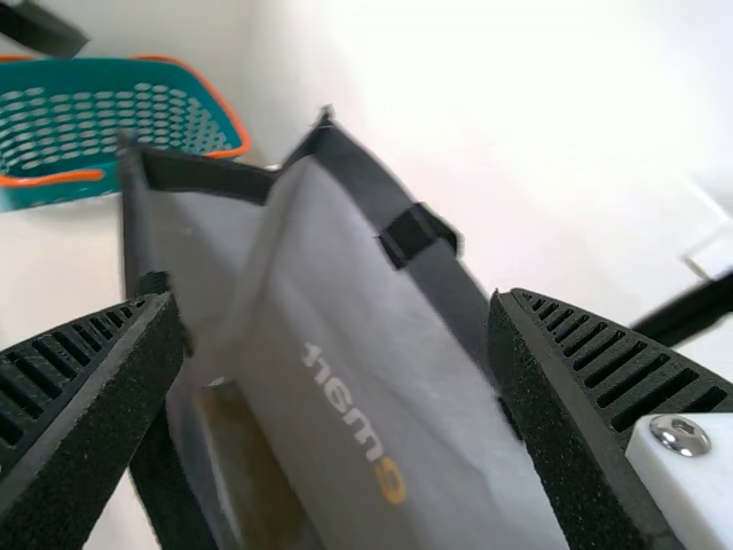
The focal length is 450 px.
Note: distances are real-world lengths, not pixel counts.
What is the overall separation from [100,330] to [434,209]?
2.043 ft

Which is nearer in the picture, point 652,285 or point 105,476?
point 105,476

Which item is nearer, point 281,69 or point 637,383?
point 637,383

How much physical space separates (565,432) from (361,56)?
2.383 feet

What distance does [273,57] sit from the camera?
2.855ft

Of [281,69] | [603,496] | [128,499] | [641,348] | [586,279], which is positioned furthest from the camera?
[281,69]

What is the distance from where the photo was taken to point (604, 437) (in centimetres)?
6.8

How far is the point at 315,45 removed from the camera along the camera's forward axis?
0.769 metres

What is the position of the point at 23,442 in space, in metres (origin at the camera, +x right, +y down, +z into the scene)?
(-0.050, 0.025, 0.065)

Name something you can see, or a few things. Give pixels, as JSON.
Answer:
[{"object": "bag", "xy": [378, 332]}]

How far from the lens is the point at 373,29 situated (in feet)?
2.176

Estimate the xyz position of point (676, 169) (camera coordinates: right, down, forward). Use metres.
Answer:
(0.305, -0.104, 0.439)

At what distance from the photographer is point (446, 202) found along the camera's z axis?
26.18 inches

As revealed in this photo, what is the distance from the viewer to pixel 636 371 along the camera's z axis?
78 mm

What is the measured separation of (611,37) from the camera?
0.449m

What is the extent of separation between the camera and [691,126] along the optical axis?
0.420m

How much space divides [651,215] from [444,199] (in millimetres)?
274

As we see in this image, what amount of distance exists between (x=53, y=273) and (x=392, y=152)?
0.501 meters
